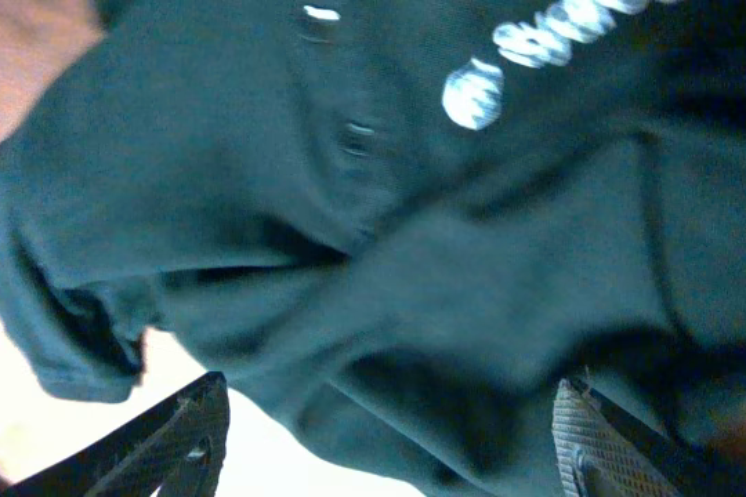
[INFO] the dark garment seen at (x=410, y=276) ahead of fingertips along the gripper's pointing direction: 0.10 m.
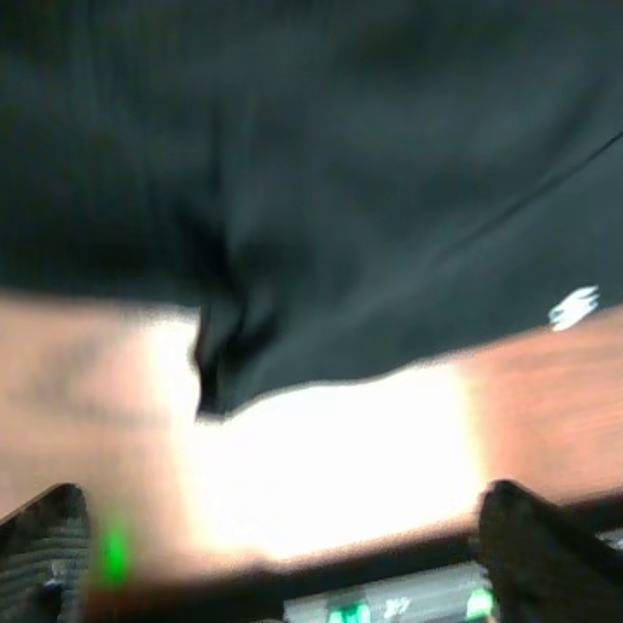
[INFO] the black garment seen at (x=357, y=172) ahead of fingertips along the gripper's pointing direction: 0.11 m.
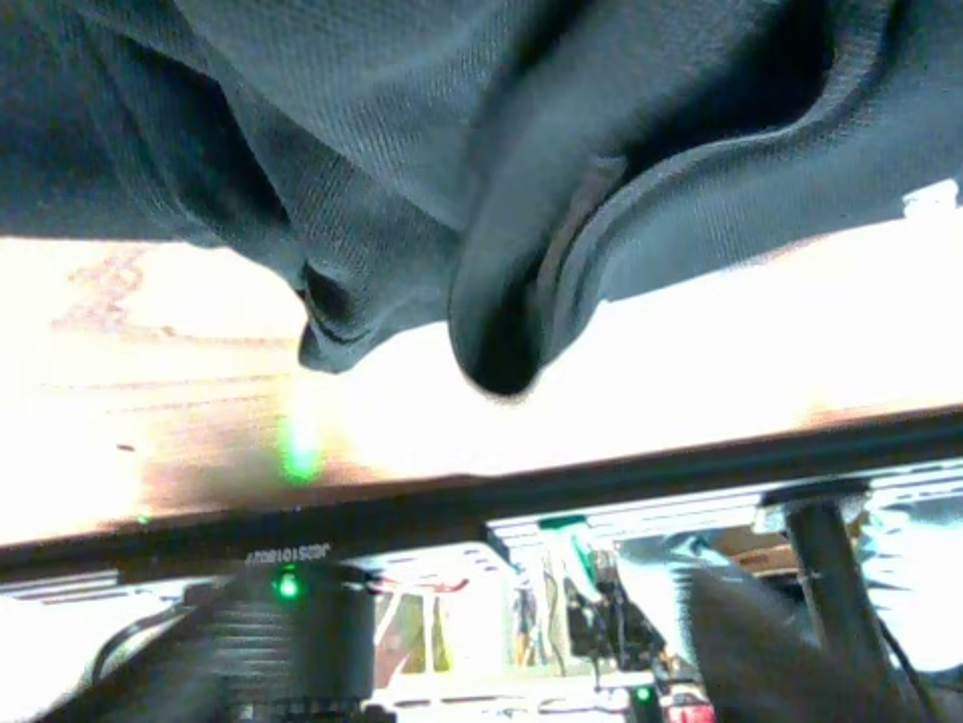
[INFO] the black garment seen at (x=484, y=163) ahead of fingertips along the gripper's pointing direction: 0.04 m.
